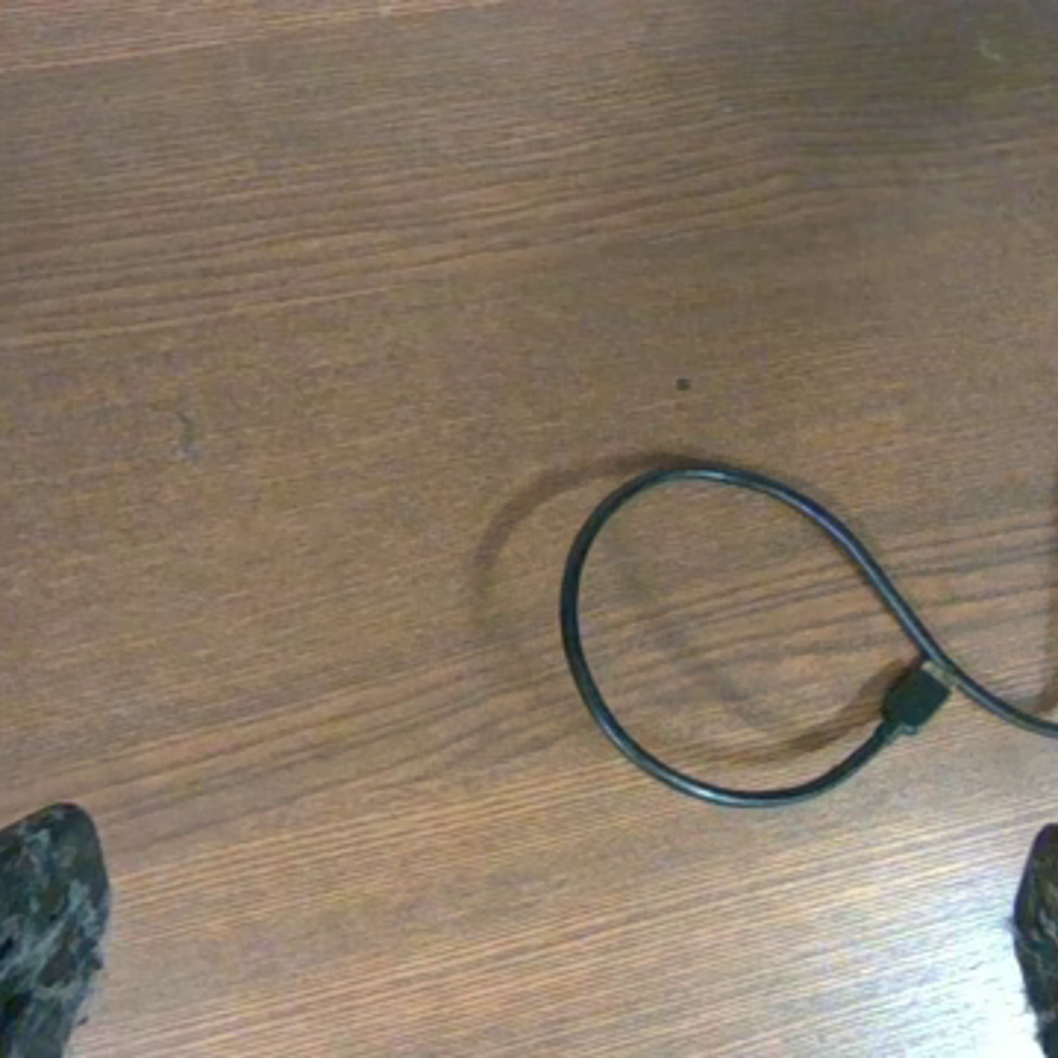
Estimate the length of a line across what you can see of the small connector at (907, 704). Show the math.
Physical size ≈ 2.5 cm
Opposite edges: (889, 724), (938, 674)
Size in pixels = √((938 - 889)² + (724 - 674)²) = 70 px
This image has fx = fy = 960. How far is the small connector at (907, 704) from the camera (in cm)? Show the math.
Depth = focal length · physical size / size in pixels = 960 · 2.5 / 70 = 34.3 cm
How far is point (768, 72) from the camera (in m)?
0.371
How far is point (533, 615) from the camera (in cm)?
32.9
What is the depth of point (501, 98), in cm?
35.8
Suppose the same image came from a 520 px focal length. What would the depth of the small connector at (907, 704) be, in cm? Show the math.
Depth = focal length · physical size / size in pixels = 520 · 2.5 / 70 = 18.6 cm
